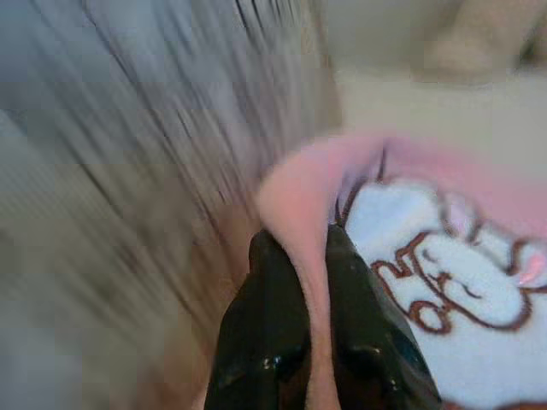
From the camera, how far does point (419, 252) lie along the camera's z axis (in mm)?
108

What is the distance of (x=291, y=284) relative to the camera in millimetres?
64

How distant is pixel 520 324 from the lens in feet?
0.30

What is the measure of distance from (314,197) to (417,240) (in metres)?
0.05

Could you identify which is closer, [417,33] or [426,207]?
[426,207]

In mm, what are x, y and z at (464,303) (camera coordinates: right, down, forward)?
(51, 27, 95)

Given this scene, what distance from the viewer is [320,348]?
61mm

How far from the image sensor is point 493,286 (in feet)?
0.33

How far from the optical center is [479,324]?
0.298ft

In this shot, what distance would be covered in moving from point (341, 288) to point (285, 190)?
2.9cm

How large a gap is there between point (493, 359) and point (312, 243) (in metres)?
0.06

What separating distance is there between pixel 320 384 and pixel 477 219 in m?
0.09

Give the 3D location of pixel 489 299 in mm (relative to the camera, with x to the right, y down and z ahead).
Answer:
(59, 26, 96)

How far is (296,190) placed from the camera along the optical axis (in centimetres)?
8.5

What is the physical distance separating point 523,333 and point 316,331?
0.06 metres

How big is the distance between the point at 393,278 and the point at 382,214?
2.4 centimetres

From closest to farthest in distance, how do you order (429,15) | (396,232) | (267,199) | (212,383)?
(212,383)
(267,199)
(396,232)
(429,15)

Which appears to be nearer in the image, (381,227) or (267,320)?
(267,320)

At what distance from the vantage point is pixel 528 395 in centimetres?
7.7

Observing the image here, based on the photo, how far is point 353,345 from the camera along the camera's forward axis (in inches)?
2.21

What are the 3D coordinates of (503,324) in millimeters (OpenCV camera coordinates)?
(59, 31, 91)

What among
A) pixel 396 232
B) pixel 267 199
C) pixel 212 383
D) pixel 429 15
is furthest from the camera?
pixel 429 15
